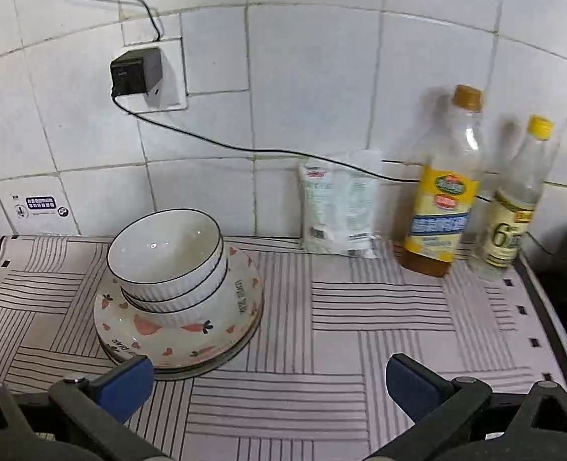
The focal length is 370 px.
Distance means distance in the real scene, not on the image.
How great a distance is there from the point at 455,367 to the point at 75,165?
56.5 cm

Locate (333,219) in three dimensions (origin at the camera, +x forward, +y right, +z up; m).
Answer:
(0.471, 0.062, 0.015)

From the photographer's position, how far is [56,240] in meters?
0.537

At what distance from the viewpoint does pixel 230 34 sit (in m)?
0.382

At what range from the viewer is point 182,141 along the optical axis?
18.43 inches

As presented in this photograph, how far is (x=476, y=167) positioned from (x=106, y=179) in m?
0.487

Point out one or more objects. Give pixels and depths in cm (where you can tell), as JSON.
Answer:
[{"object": "cable", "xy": [258, 150]}, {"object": "white bag", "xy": [339, 203], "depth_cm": 46.4}]

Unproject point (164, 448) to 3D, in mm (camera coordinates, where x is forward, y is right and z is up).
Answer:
(303, -112, -205)

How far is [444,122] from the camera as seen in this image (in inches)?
15.96

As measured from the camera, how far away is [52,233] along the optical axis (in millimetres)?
557

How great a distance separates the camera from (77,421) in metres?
0.063

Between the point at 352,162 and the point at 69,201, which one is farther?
the point at 69,201

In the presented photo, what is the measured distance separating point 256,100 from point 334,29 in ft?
0.417

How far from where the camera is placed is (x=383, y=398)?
35.0cm

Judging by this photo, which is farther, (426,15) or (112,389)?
(426,15)

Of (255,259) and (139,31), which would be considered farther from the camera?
(255,259)

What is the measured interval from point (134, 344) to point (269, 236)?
0.259 meters

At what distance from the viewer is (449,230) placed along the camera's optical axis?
1.449 ft
